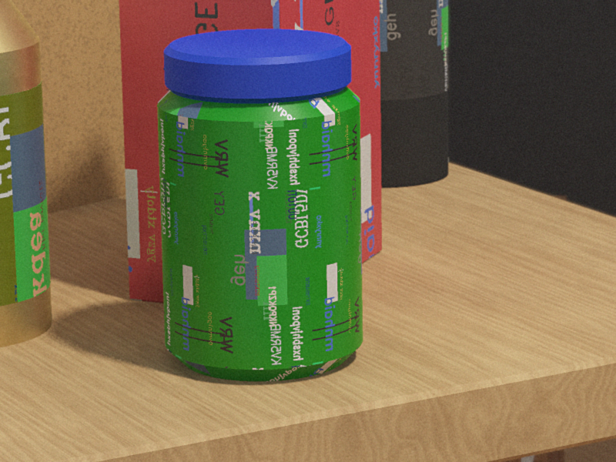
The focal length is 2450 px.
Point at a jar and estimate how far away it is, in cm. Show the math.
Location: (260, 204)
Opposite edges: (257, 29), (262, 380)
Apparent size = sqrt((262 - 257)**2 + (380 - 29)**2) = 351 px
Real size ~ 12.1 cm
Distance from the camera = focal length * real size / apparent size = 2450 * 12.1 / 351 = 84.5 cm
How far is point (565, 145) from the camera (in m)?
3.58
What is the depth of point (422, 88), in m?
1.09
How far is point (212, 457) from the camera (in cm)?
76.6
